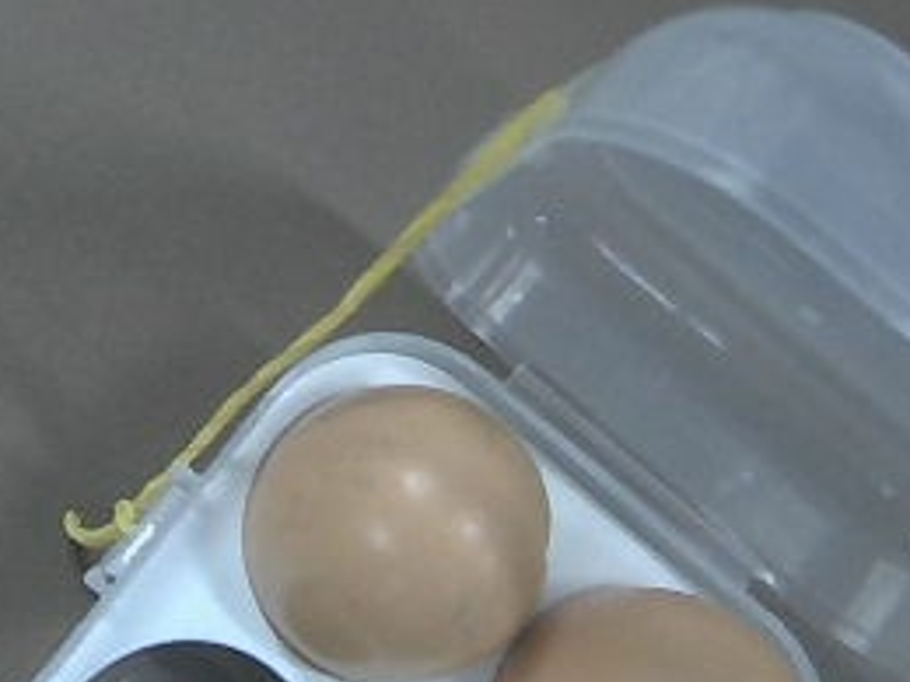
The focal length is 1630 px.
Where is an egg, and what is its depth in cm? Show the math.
Position in the image: (393, 519)
Edges: (243, 536), (547, 536)
Apparent span = 547 - 243 = 304 px
Physical span ≈ 4.3 cm
Distance = focal length × physical span / apparent span = 1630 × 4.3 / 304 = 23.1 cm
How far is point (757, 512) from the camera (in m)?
0.25
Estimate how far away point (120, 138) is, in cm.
28.4
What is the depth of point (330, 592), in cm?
22.1
